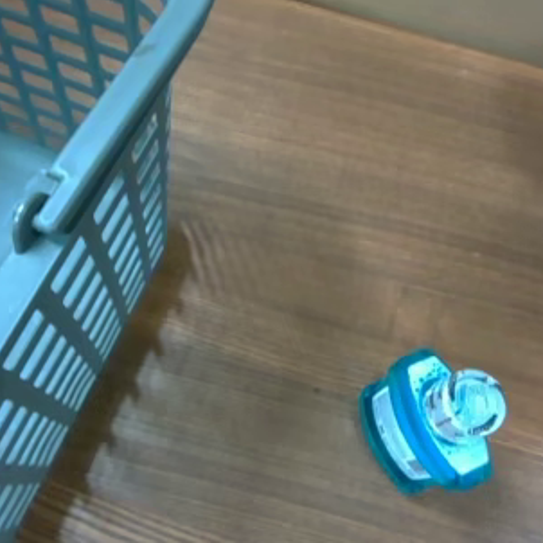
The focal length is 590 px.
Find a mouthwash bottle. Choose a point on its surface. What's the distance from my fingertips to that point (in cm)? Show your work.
Where the fingertips would meet: pixel (276, 426), depth ≈ 9.5 cm
Mouthwash bottle: pixel (432, 407), depth ≈ 29.9 cm
Forward = object depth − fingertip depth = 29.9 − 9.5 = 20.4 cm
Right of the fingertips ≈ 7.8 cm
Down from the fingertips ≈ 6.2 cm
Total distance = √(forward² + right² + down²) = √(20.4² + 7.8² + 6.2²) = 22.7 cm
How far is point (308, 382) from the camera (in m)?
0.45
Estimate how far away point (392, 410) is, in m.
0.34
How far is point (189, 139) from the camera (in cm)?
54.0
